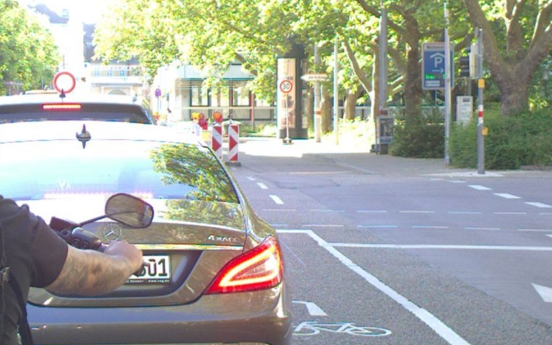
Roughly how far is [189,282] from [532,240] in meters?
17.2

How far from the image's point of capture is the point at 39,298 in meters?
5.13

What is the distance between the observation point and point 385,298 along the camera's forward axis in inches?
703

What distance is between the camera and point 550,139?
5533 centimetres

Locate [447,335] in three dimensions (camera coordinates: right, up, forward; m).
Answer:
(1.15, -1.09, 15.07)

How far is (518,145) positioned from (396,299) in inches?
1505

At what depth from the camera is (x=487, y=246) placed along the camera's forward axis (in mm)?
25111

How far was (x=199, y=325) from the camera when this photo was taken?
9.46 m

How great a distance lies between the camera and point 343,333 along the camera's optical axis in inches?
593

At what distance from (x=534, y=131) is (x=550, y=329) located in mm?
40510

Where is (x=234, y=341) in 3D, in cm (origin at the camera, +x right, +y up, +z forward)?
(-18, -73, 968)

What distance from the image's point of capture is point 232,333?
380 inches

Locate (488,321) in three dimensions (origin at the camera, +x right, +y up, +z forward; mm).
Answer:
(1532, -1067, 16189)

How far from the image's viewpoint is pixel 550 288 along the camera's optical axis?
63.7 feet

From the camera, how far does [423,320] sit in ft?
52.7
